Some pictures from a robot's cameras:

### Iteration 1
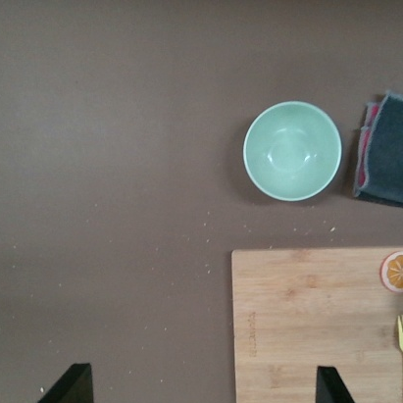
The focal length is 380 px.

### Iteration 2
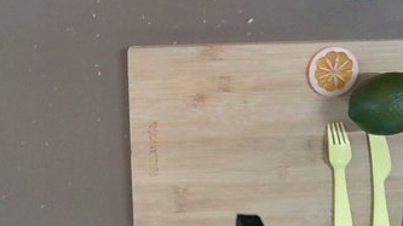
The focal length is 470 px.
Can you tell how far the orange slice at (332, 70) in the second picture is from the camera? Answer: 52.7 centimeters
